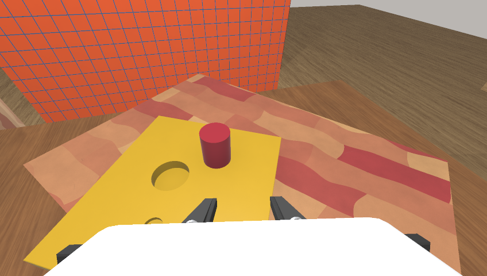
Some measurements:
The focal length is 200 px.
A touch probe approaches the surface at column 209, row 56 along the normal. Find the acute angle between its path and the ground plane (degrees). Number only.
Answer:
0
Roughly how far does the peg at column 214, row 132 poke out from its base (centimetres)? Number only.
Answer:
4.3
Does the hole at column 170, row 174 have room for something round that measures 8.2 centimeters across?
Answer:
no
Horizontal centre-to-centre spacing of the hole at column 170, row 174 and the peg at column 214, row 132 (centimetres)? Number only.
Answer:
5.8
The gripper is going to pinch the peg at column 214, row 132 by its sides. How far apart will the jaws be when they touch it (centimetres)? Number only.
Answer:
3.4
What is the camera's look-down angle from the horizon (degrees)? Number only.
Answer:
43
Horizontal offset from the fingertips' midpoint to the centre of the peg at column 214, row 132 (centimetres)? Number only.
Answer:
11.3
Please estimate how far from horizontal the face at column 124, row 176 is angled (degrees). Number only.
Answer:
0
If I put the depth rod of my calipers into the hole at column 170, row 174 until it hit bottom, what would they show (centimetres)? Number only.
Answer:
1.3
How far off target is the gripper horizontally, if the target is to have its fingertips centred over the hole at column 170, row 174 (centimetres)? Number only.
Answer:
11.6
